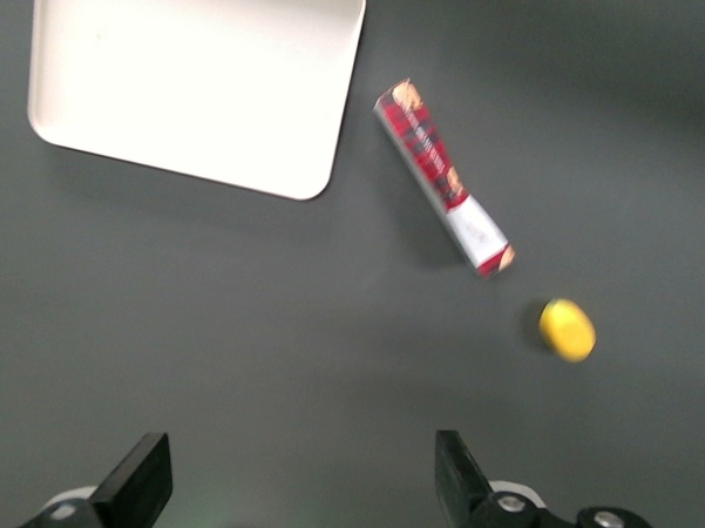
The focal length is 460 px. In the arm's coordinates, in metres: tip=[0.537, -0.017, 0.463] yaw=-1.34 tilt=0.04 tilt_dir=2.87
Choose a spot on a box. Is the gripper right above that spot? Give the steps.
Box: at (441, 176)
Spot straight below the gripper: (327, 261)
Offset right in the picture ≈ 0.129 m
Offset up in the picture ≈ 0.103 m
Picture right, in the arm's axes = (cos(yaw), sin(yaw)) = (cos(-1.34), sin(-1.34)) = (0.229, -0.973)
Picture up, in the arm's axes = (-sin(yaw), cos(yaw)) = (0.973, 0.229)
Move = offset right * picture right + offset up * picture up = 0.129 * (0.229, -0.973) + 0.103 * (0.973, 0.229) = (0.130, -0.102) m
Target = tip + move = (0.537, -0.017) + (0.130, -0.102) = (0.667, -0.119) m
Length of the move = sqrt(0.130^2 + (-0.102)^2) = 0.165 m
Lined up (within 0.02 m)? 0.165 >= 0.02, so no
